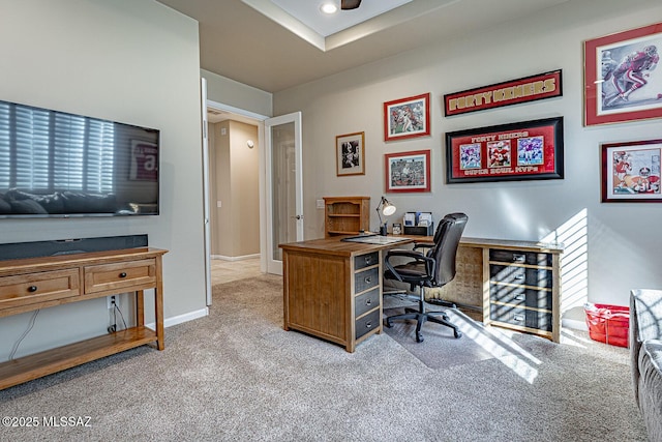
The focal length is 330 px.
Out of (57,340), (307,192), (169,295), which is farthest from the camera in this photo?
(307,192)

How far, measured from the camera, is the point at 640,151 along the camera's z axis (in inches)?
102

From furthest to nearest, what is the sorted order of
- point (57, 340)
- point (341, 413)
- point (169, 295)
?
1. point (169, 295)
2. point (57, 340)
3. point (341, 413)

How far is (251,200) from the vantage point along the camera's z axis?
681 cm

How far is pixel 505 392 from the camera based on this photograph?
1899 millimetres

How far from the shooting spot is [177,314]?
306 centimetres

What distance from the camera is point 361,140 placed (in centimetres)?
424

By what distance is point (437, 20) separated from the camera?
3125 mm

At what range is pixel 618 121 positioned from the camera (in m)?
2.66

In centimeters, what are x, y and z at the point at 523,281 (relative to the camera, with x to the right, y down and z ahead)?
(162, 50, 276)

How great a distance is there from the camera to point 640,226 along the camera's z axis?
2602mm

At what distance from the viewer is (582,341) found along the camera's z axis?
2623 millimetres

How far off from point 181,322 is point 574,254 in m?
3.60

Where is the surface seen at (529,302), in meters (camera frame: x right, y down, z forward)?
(1.66, 0.68, 2.75)

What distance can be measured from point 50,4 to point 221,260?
16.7 ft

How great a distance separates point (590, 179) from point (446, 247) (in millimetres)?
1403

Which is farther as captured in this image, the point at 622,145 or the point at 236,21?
the point at 236,21

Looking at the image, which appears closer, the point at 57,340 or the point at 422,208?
the point at 57,340

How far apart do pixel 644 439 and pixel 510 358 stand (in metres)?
0.84

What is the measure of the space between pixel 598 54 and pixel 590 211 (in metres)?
1.30

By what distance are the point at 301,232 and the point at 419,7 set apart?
310 cm

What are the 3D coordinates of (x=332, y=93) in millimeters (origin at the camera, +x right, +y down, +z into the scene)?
(21, -1751, 4520)

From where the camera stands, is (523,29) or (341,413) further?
(523,29)
